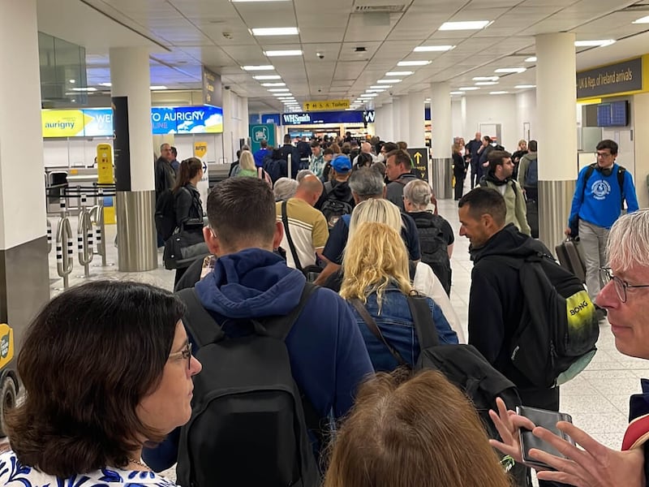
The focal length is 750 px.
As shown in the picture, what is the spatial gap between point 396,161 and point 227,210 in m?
4.81

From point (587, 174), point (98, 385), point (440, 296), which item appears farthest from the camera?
point (587, 174)

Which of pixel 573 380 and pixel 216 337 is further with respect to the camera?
pixel 573 380

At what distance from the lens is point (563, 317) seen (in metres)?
3.04

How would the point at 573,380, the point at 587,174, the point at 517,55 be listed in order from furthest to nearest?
the point at 517,55 → the point at 587,174 → the point at 573,380

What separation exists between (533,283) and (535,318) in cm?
15

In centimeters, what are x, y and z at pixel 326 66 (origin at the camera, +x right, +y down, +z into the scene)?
(4, -367, 1567)

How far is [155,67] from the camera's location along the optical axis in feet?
49.1

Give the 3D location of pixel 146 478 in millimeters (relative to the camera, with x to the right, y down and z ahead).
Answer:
(-300, 396, 1269)

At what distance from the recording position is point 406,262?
2.96 m

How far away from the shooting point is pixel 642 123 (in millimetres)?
17109

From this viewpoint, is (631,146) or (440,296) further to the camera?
(631,146)

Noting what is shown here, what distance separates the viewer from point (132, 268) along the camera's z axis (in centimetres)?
1107

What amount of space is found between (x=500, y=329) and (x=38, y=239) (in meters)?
3.97

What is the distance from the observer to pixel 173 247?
19.1ft

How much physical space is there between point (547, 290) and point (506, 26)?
26.1 ft

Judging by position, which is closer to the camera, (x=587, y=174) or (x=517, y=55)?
(x=587, y=174)

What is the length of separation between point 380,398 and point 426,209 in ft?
13.6

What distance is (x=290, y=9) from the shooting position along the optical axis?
330 inches

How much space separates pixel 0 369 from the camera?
4594 mm

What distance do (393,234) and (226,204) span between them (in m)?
0.89

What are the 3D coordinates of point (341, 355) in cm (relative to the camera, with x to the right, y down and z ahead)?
(5, 31, 210)

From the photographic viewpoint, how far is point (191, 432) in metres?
1.88
